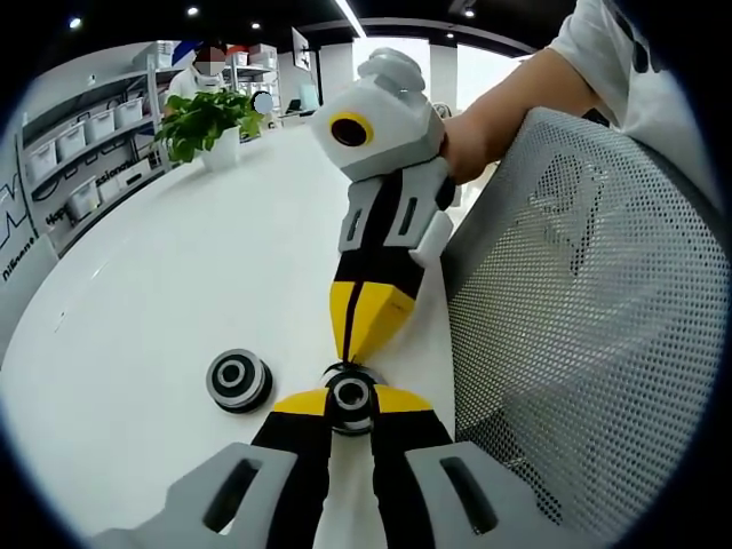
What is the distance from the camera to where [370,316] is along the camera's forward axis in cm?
12.6

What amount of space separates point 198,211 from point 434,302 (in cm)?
43.9

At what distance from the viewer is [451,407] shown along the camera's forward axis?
0.13 metres

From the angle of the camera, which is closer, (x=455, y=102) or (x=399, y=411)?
(x=399, y=411)

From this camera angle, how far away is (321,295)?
8.08 inches

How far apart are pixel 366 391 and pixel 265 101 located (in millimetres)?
2519

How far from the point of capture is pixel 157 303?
0.20 metres

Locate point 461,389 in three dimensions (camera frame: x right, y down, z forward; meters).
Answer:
(0.080, 0.089, 0.169)

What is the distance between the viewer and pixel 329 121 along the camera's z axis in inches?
4.90

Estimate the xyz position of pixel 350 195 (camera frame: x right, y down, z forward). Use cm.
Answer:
(-0.9, -6.5, 18.1)

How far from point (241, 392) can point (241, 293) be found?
112 millimetres

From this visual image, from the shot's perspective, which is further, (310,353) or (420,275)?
(310,353)

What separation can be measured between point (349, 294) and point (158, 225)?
18.52 inches

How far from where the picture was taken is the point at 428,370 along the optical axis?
152 mm

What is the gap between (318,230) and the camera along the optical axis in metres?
0.29

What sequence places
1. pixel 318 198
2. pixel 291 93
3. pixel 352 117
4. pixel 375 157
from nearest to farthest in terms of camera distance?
pixel 352 117 < pixel 375 157 < pixel 318 198 < pixel 291 93

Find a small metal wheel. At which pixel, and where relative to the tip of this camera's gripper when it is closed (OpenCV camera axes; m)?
[351, 392], offset (-0.009, 0.007, 0.013)

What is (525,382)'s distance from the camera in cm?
12.6
